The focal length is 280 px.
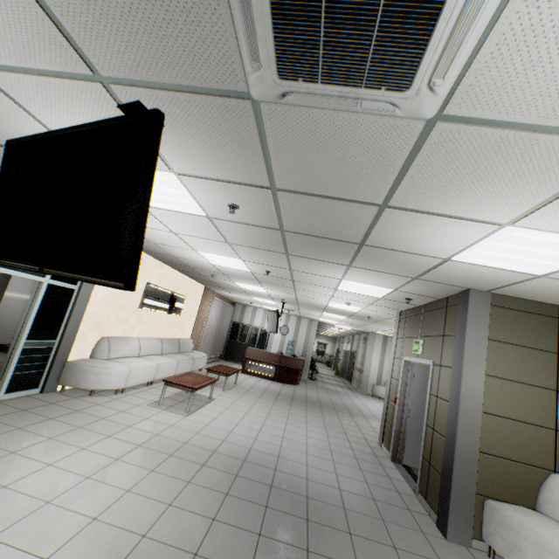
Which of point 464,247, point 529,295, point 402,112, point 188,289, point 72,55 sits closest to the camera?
point 402,112

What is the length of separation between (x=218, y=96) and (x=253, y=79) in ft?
1.08

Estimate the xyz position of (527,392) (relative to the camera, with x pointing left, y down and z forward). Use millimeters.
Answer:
(-3371, 1540, 3805)

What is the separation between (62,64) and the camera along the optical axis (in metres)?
1.71

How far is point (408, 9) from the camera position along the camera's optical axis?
1.02 metres

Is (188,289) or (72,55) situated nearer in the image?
(72,55)

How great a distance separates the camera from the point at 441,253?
317cm

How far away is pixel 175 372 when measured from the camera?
8.54 meters

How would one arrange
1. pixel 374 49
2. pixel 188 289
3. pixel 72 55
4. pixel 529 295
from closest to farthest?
pixel 374 49, pixel 72 55, pixel 529 295, pixel 188 289

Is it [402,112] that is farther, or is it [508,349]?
[508,349]

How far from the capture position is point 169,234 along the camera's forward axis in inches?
196

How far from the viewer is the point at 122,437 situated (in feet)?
13.9

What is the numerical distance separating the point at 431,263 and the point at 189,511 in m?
3.96

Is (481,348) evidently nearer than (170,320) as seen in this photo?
Yes

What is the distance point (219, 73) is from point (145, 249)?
19.9ft

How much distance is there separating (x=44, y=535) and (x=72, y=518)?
0.82ft

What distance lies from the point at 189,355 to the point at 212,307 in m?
3.27

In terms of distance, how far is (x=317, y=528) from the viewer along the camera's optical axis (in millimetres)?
3166

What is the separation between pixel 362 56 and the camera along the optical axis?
1.21 meters

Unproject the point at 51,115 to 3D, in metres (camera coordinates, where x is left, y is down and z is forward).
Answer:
(1.85, -1.32, 2.26)

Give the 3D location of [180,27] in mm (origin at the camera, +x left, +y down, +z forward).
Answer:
(470, -1195, 1325)

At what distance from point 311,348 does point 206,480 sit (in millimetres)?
12503

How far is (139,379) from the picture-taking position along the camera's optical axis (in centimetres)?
662
